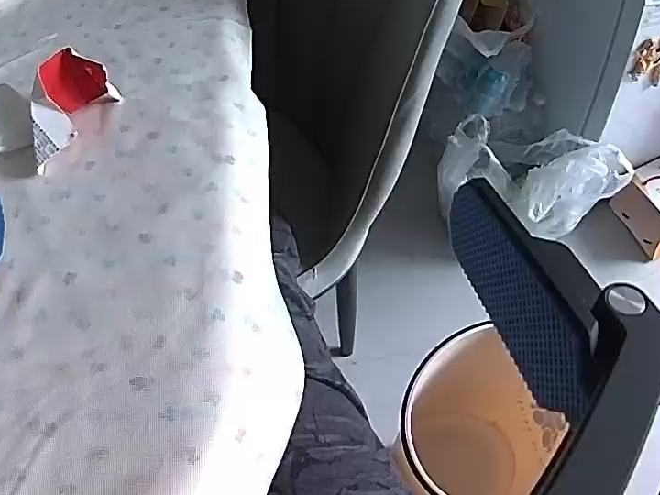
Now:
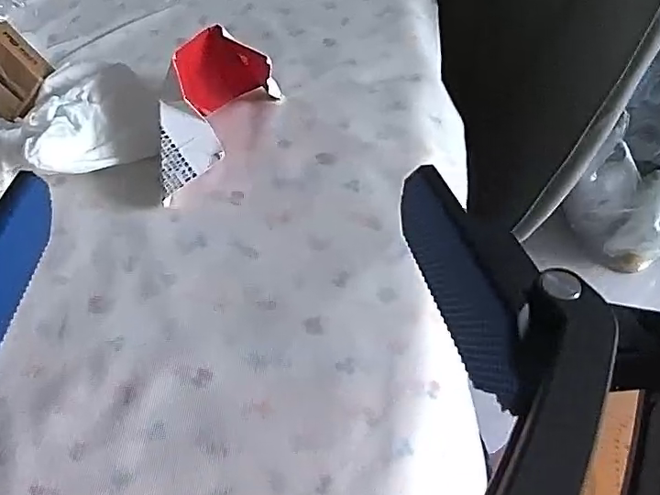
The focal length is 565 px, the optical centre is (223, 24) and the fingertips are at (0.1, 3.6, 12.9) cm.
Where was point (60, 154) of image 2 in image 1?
out of view
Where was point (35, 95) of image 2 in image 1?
out of view
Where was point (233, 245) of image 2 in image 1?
[88, 194]
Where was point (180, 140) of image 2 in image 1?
[46, 127]
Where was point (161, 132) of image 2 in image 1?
[32, 121]
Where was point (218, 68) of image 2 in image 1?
[72, 79]
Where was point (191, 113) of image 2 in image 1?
[52, 107]
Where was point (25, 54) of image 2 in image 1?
out of view
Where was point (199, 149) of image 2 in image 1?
[60, 132]
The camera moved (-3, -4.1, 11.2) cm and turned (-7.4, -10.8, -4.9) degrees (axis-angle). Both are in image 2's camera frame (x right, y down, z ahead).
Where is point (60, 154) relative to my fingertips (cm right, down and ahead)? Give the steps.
In image 1: out of view, so can't triangulate
Estimated depth ≈ 25.0 cm
Right of the camera ≈ -7.6 cm
Down from the camera ≈ 6.0 cm
From the fingertips = (right, down, depth) - fingertips = (-7.6, 6.0, 25.0) - (0.1, 3.6, 12.9) = (-7.7, 2.4, 12.1) cm
If I closed now, would that point be between the fingertips? no
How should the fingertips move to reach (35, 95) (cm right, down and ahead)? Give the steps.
In image 1: out of view, so can't triangulate
Estimated depth ≈ 28.2 cm
Right of the camera ≈ -9.9 cm
Down from the camera ≈ 3.7 cm
From the fingertips = (right, down, depth) - fingertips = (-9.9, 3.7, 28.2) - (0.1, 3.6, 12.9) = (-10.0, 0.1, 15.3) cm
If I closed now, would that point be between the fingertips? no
